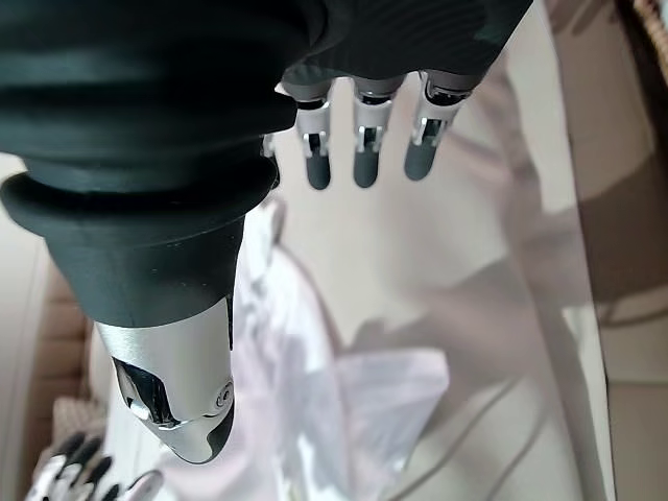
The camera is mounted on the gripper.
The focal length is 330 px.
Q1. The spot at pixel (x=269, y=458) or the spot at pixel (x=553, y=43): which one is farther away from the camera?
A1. the spot at pixel (x=553, y=43)

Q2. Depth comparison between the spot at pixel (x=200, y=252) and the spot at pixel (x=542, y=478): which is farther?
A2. the spot at pixel (x=542, y=478)

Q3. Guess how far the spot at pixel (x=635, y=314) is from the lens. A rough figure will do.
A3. roughly 29 cm

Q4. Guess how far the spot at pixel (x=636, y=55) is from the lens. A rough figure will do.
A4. roughly 33 cm

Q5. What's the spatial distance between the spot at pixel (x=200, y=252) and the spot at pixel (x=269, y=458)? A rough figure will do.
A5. roughly 28 cm

